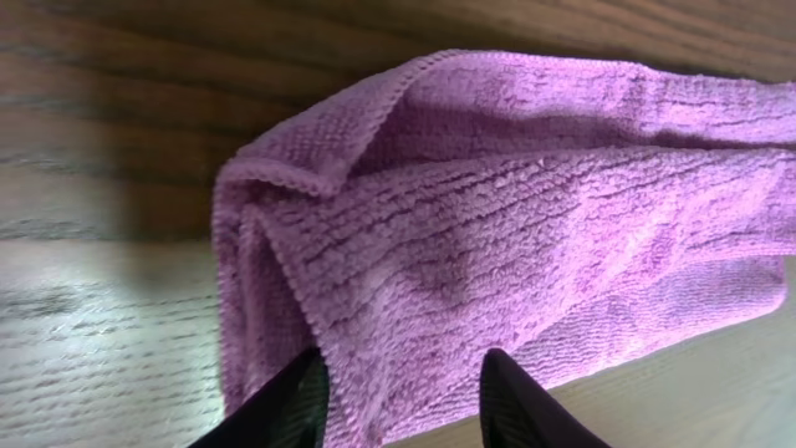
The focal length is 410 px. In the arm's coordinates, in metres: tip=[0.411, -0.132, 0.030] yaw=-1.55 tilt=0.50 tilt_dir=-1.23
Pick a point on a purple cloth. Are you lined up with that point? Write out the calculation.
Purple cloth: pixel (529, 204)
Spot straight below the gripper: (386, 353)
Error right in the image ≈ 0.049 m
Error up in the image ≈ 0.032 m
Image right, in the arm's axes = (cos(yaw), sin(yaw)) = (cos(-1.55), sin(-1.55)) = (0.021, -1.000)
Image up, in the arm's axes = (-sin(yaw), cos(yaw)) = (1.000, 0.021)
Move = error right × image right + error up × image up = 0.049 × (0.021, -1.000) + 0.032 × (1.000, 0.021) = (0.033, -0.048) m
New position = tip + move = (0.411, -0.132) + (0.033, -0.048) = (0.444, -0.180) m
Distance to move = √(0.033² + (-0.048)²) = 0.058 m
Lined up (within 0.02 m)? 0.058 ≥ 0.02, so no
